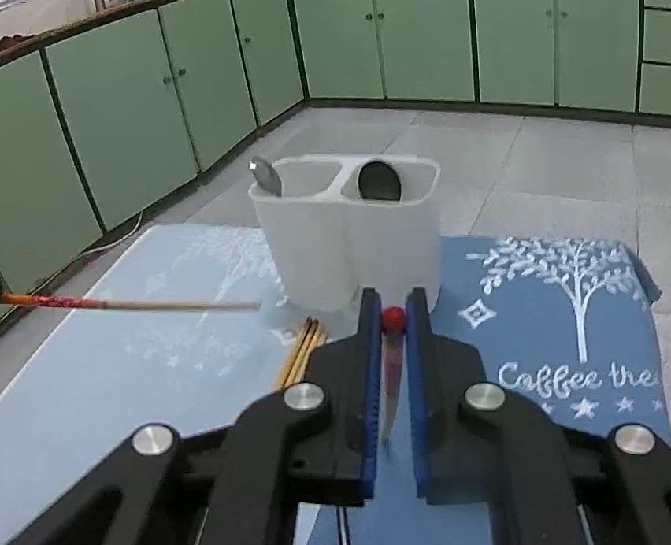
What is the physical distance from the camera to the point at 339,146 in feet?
6.642

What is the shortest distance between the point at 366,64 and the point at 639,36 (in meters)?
1.303

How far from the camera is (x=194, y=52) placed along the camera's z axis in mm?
1730

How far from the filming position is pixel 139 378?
415mm

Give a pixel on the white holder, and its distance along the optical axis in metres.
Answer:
(348, 239), 0.386 metres

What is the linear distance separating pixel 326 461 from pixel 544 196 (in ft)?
5.065

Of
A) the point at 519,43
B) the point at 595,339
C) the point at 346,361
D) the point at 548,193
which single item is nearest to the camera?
the point at 346,361

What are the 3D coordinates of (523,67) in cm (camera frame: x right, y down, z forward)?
(80.6, -87.0, 183.0)

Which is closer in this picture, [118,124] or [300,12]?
[118,124]

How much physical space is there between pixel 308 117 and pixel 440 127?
2.388ft

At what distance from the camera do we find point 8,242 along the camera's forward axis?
1.286 meters

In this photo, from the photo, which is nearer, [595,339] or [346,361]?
[346,361]

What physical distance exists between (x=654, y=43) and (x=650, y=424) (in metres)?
1.873

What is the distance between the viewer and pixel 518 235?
131.6 centimetres

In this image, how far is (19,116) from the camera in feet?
3.983

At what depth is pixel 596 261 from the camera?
421 mm

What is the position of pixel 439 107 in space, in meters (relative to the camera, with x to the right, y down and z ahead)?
(0.489, -0.780, 2.163)

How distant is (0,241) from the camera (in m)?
1.261
